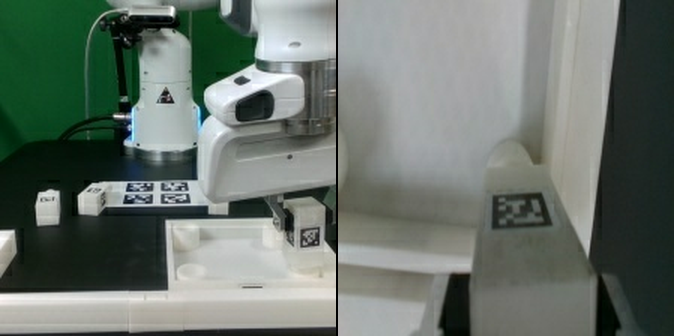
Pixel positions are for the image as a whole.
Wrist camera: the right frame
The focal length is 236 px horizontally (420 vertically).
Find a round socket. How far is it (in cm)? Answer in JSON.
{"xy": [514, 153], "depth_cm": 13.8}
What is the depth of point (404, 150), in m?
0.144
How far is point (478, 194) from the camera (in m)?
0.152
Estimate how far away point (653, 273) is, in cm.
17.7
